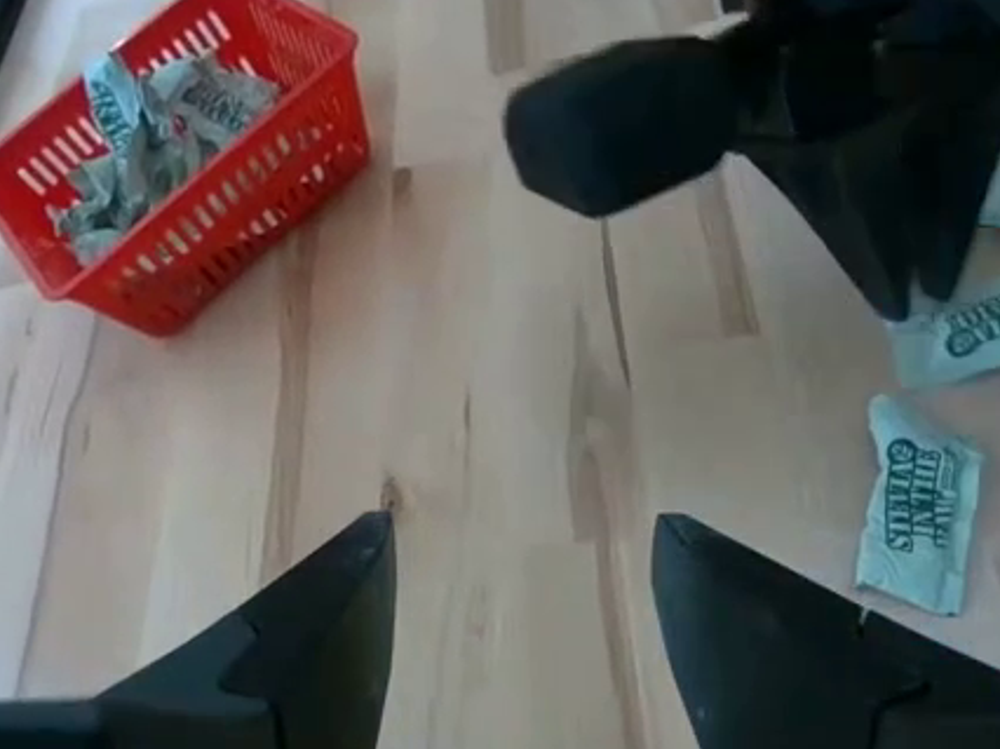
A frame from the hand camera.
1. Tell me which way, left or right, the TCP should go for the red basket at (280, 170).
Left
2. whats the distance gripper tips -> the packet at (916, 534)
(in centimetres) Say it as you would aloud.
Fifteen centimetres
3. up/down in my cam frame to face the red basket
Up
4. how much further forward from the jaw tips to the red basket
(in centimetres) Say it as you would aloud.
Twenty-two centimetres
